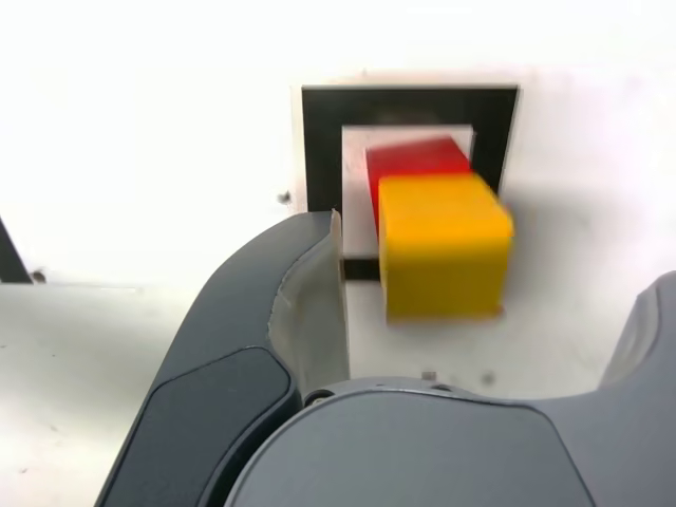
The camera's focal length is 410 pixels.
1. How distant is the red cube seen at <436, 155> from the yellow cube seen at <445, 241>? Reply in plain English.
About 6.4 centimetres, straight-line.
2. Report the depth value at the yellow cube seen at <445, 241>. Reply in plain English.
Close to 13.3 centimetres.
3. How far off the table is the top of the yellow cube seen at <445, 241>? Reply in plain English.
It reaches 8.1 centimetres.
